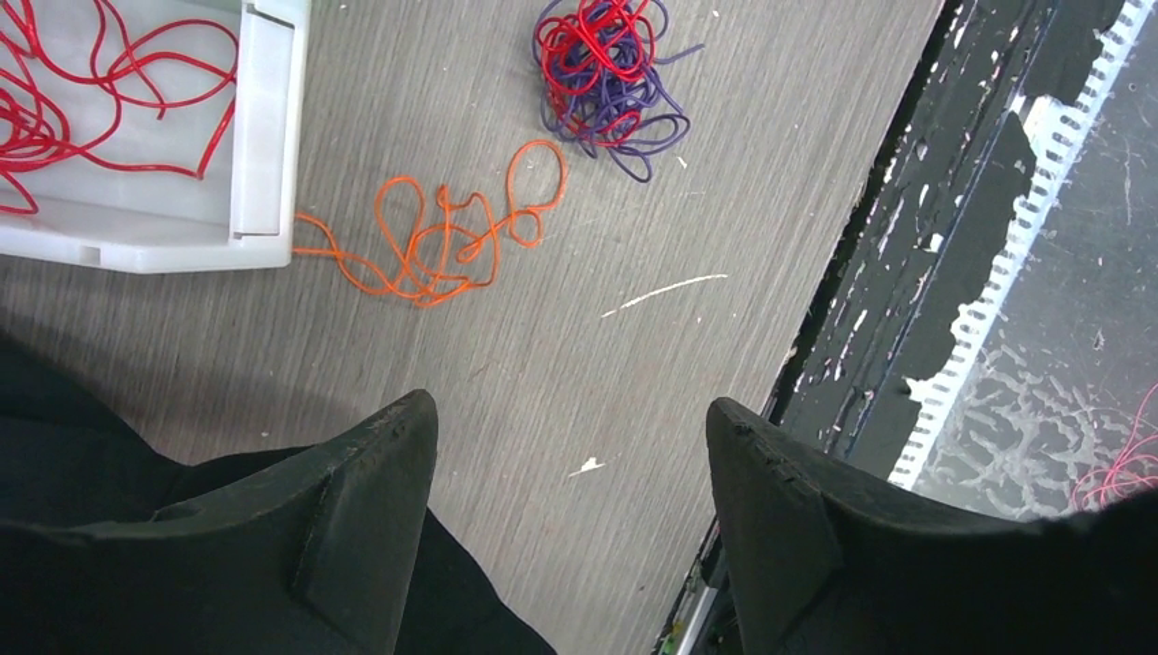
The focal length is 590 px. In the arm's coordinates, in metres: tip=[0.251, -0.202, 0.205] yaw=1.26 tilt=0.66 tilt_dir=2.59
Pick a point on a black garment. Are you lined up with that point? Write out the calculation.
Black garment: pixel (86, 476)
Spot straight below the gripper: (510, 283)
Offset right in the picture ≈ -0.164 m
Offset up in the picture ≈ -0.051 m
Picture right, in the arm's axes = (cos(yaw), sin(yaw)) = (cos(1.26), sin(1.26)) = (0.306, 0.952)
Picture up, in the arm's axes = (-sin(yaw), cos(yaw)) = (-0.952, 0.306)
Move = offset right × picture right + offset up × picture up = -0.164 × (0.306, 0.952) + (-0.051) × (-0.952, 0.306) = (-0.002, -0.172) m
New position = tip + move = (0.251, -0.202) + (-0.002, -0.172) = (0.249, -0.374) m
Length of the move = √((-0.002)² + (-0.172)²) = 0.172 m
Lined up (within 0.02 m)? 0.172 ≥ 0.02, so no
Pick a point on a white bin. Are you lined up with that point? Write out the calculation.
White bin: pixel (122, 221)
Spot straight below the gripper: (510, 283)
Offset right in the picture ≈ -0.173 m
Offset up in the picture ≈ 0.038 m
Picture right, in the arm's axes = (cos(yaw), sin(yaw)) = (cos(1.26), sin(1.26)) = (0.306, 0.952)
Picture up, in the arm's axes = (-sin(yaw), cos(yaw)) = (-0.952, 0.306)
Move = offset right × picture right + offset up × picture up = -0.173 × (0.306, 0.952) + 0.038 × (-0.952, 0.306) = (-0.089, -0.153) m
New position = tip + move = (0.251, -0.202) + (-0.089, -0.153) = (0.162, -0.355) m
Length of the move = √((-0.089)² + (-0.153)²) = 0.177 m
Lined up (within 0.02 m)? 0.177 ≥ 0.02, so no
